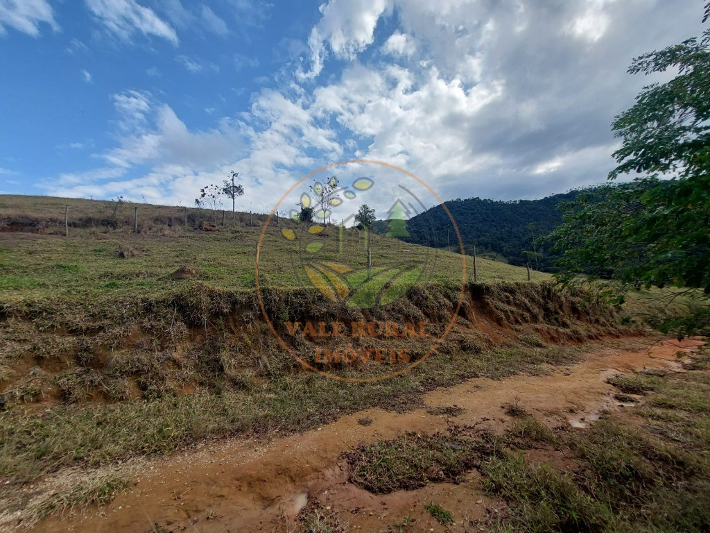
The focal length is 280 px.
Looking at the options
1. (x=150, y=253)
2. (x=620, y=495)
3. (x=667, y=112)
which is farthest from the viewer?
(x=150, y=253)

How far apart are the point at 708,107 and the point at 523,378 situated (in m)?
5.20

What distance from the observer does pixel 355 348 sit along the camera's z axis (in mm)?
6566

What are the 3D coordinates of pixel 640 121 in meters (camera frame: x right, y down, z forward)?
(4.11, -2.08, 3.99)

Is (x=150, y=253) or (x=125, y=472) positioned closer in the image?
(x=125, y=472)

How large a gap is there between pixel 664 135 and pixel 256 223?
32.4 metres

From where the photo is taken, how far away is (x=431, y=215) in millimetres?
6082

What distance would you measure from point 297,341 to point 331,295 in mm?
1596

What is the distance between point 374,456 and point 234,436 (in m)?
1.94

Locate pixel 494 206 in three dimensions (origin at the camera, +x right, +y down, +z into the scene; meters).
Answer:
(30.78, -13.28, 61.34)

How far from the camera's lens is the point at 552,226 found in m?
44.1

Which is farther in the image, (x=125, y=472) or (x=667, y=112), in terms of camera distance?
(x=667, y=112)

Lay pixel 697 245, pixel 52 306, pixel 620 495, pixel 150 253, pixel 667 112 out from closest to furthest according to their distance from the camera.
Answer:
1. pixel 697 245
2. pixel 620 495
3. pixel 667 112
4. pixel 52 306
5. pixel 150 253

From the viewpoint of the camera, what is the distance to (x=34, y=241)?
13492 millimetres

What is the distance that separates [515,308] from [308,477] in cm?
909

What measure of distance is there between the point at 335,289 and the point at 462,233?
41164 mm

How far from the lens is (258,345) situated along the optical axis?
5.95m

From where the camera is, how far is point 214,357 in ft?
17.7

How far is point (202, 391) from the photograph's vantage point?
4.75m

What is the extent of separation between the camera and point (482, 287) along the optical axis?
32.1 feet

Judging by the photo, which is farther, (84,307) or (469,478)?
(84,307)

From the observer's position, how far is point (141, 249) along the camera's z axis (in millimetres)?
12914

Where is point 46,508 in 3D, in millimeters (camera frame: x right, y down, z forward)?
(-2807, 2196, 2518)
